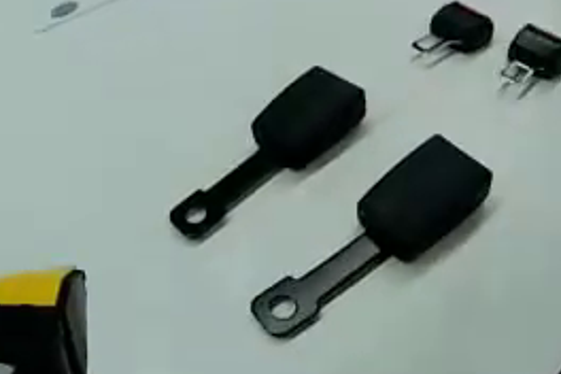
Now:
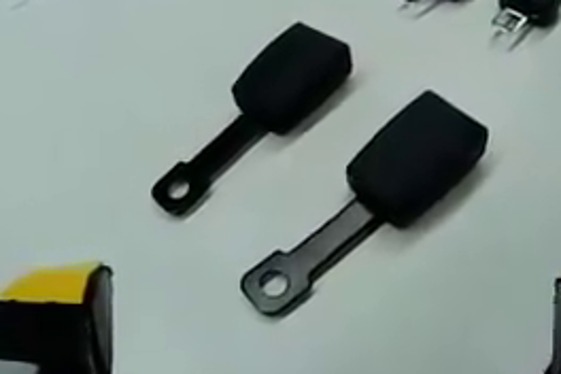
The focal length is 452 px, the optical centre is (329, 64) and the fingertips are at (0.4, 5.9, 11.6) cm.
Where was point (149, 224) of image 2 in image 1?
[166, 245]
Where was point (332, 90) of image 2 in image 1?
[346, 131]
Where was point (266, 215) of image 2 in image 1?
[279, 243]
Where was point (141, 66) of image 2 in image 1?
[162, 98]
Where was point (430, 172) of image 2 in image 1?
[436, 210]
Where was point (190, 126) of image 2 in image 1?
[208, 158]
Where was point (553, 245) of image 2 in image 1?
[552, 283]
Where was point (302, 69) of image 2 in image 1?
[319, 109]
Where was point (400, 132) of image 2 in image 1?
[409, 172]
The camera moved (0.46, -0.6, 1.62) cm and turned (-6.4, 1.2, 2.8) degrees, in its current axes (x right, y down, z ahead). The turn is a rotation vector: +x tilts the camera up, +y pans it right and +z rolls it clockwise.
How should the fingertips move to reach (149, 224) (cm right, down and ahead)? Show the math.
In image 1: (166, 245)
Lens distortion: too large to triangulate
Depth by eye ≈ 23.2 cm
Right of the camera ≈ -10.2 cm
Down from the camera ≈ 9.1 cm
Offset = (right, down, depth) − fingertips = (-10.2, 9.1, 23.2) − (0.4, 5.9, 11.6) = (-10.6, 3.2, 11.6) cm
Would closing now pinch that exact spot? no
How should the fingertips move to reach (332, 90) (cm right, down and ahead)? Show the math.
In image 1: (346, 131)
Lens distortion: too large to triangulate
Depth by eye ≈ 29.9 cm
Right of the camera = (x − centre x) × depth ÷ focal length = (332 − 329) × 29.9 ÷ 452 = 0.2 cm
Down from the camera = (y − centre y) × depth ÷ focal length = (90 − 64) × 29.9 ÷ 452 = 1.7 cm
Offset = (right, down, depth) − fingertips = (0.2, 1.7, 29.9) − (0.4, 5.9, 11.6) = (-0.2, -4.2, 18.3) cm
Would closing now pinch that exact spot? no
